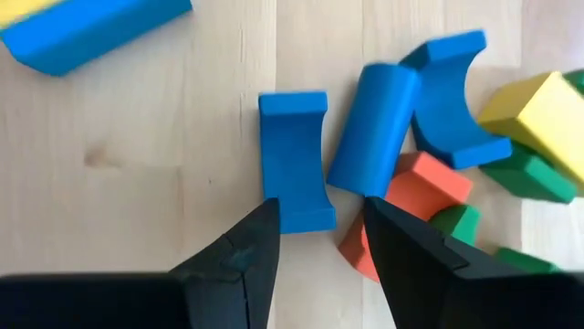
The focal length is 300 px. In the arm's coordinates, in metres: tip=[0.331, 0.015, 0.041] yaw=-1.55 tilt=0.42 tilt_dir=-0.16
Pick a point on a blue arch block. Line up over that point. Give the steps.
Blue arch block: pixel (294, 159)
Going straight down, the gripper lands at: (309, 209)
Gap right in the image ≈ -0.007 m
Gap up in the image ≈ 0.023 m
Image right, in the arm's axes = (cos(yaw), sin(yaw)) = (cos(-1.55), sin(-1.55)) = (0.021, -1.000)
Image up, in the arm's axes = (-sin(yaw), cos(yaw)) = (1.000, 0.021)
Move = gap right × image right + gap up × image up = -0.007 × (0.021, -1.000) + 0.023 × (1.000, 0.021) = (0.023, 0.007) m
Target = tip + move = (0.331, 0.015) + (0.023, 0.007) = (0.354, 0.022) m
Distance to move = √(0.023² + 0.007²) = 0.024 m
Lined up already (within 0.02 m)? 0.024 ≥ 0.02, so no
